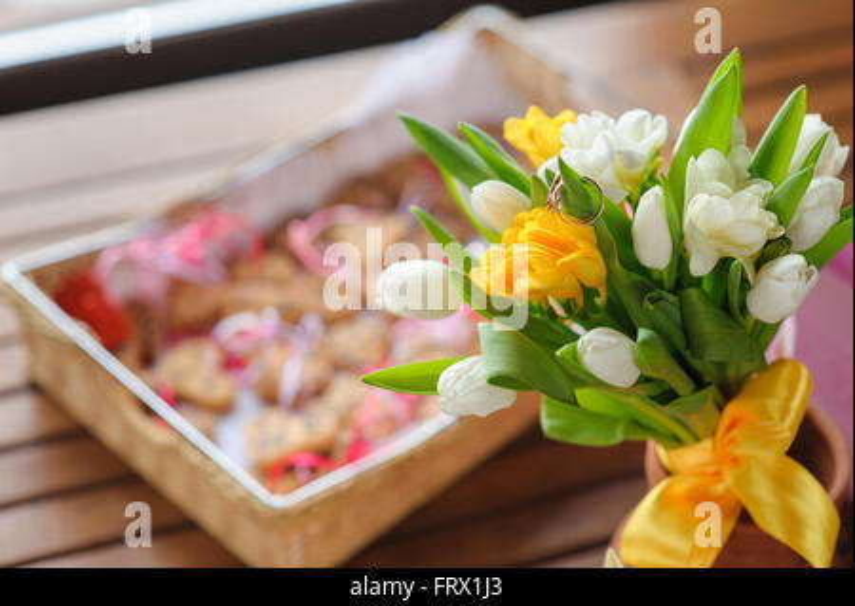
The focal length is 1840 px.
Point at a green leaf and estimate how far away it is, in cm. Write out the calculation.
Pixel: (707, 126)
Edges: (681, 221), (738, 56)
Span in the image = √((738 - 681)² + (221 - 56)²) = 175 px
Physical span ≈ 8.1 cm
Depth = focal length × physical span / span in the image = 1840 × 8.1 / 175 = 85.2 cm
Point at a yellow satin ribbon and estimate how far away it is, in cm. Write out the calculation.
Pixel: (738, 483)
Edges: (639, 567), (810, 390)
Span in the image = √((810 - 639)² + (567 - 390)²) = 246 px
Physical span ≈ 12.2 cm
Depth = focal length × physical span / span in the image = 1840 × 12.2 / 246 = 91.3 cm
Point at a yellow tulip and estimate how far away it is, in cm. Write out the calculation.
Pixel: (542, 259)
Edges: (472, 270), (601, 255)
Span in the image = √((601 - 472)² + (270 - 255)²) = 130 px
Physical span ≈ 5.7 cm
Depth = focal length × physical span / span in the image = 1840 × 5.7 / 130 = 80.7 cm
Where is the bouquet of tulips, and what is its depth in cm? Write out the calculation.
Pixel: (639, 295)
Edges: (411, 116), (836, 519)
Span in the image = √((836 - 411)² + (519 - 116)²) = 586 px
Physical span ≈ 27.1 cm
Depth = focal length × physical span / span in the image = 1840 × 27.1 / 586 = 85.1 cm
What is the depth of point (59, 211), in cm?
135.9
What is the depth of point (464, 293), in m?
0.842
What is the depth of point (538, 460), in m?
1.152
